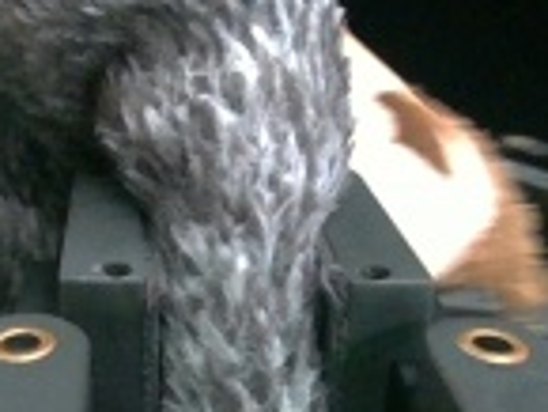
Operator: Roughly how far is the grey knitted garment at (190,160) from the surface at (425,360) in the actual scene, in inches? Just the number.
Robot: 1.2
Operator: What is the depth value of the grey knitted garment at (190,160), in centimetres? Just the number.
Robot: 8.6
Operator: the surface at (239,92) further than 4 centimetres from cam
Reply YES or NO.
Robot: YES
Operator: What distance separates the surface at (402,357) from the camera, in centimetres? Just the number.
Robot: 8.5
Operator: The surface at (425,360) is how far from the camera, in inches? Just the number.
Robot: 3.1
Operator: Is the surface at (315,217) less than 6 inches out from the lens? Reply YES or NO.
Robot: YES
